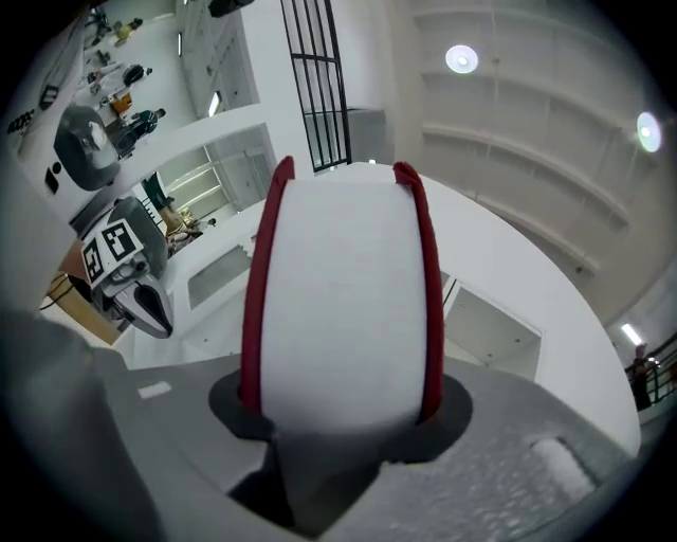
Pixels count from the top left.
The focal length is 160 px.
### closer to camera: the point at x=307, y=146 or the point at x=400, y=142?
the point at x=307, y=146

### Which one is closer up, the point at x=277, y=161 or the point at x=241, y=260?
the point at x=241, y=260

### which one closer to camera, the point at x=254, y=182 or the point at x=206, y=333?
the point at x=206, y=333

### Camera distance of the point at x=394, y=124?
2.15 m

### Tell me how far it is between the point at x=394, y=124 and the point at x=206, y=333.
3.49 m

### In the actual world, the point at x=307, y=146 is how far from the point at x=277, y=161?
0.39 m

